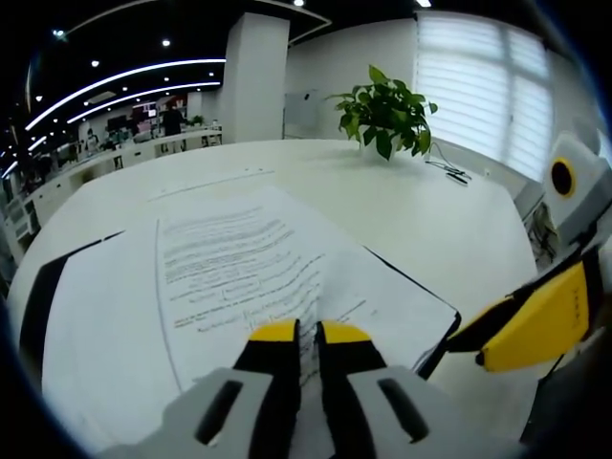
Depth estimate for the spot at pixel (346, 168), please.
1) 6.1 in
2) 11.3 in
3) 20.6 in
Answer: 3
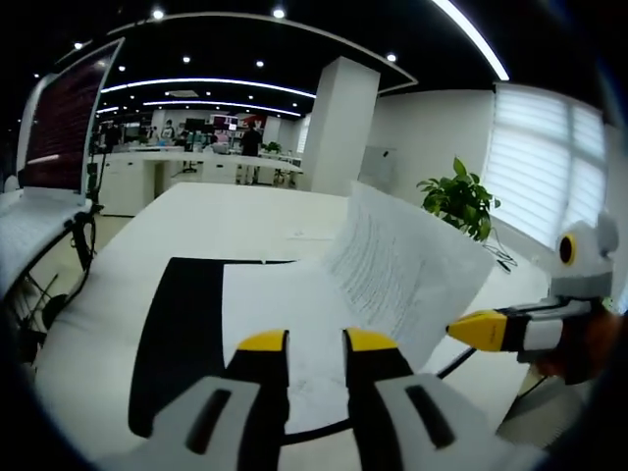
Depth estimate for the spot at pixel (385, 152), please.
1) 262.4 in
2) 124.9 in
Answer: 2
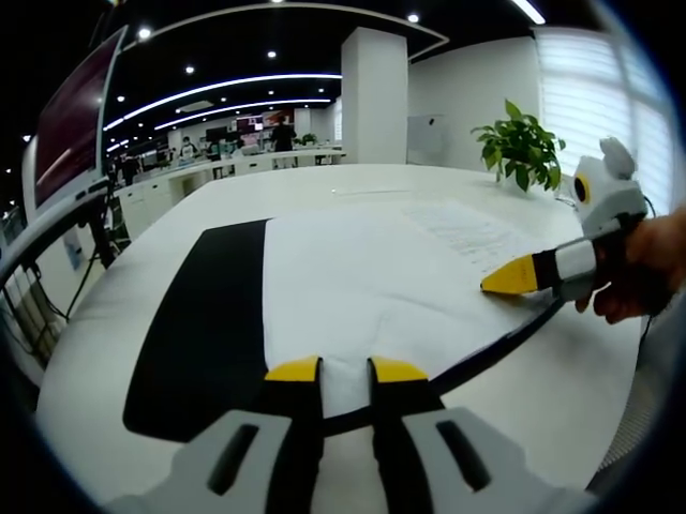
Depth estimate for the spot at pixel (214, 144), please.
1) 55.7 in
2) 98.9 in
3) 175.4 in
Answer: 3
